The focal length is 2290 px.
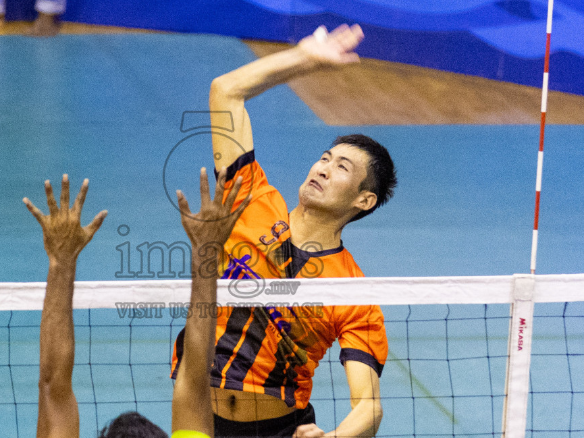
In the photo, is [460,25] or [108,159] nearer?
[108,159]

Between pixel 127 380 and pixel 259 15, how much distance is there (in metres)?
14.3

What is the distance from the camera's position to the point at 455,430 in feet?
42.5

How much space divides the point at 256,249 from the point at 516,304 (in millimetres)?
1056

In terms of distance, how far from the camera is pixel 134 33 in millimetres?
27793

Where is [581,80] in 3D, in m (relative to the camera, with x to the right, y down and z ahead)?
(3.14, -1.50, 24.97)

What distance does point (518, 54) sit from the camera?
2521cm

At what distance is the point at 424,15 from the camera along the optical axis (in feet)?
84.9

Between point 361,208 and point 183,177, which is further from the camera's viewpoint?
point 183,177

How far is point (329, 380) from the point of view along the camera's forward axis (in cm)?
1412

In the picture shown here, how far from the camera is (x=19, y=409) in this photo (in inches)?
516

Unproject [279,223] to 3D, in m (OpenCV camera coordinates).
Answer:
(-0.05, 0.02, 9.00)

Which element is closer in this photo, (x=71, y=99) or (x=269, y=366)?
(x=269, y=366)

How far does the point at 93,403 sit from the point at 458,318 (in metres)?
2.20

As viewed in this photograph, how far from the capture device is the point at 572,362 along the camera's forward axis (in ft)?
47.6

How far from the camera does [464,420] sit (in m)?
13.2

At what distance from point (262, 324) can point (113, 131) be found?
1315cm

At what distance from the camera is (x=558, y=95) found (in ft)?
82.7

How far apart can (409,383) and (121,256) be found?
3.48 m

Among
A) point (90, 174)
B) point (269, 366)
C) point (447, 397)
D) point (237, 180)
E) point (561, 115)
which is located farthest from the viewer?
point (561, 115)

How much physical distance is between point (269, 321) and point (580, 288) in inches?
46.5

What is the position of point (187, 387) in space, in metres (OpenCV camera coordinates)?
(-0.32, 0.51, 6.91)

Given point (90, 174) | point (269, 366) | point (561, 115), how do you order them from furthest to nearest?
point (561, 115)
point (90, 174)
point (269, 366)
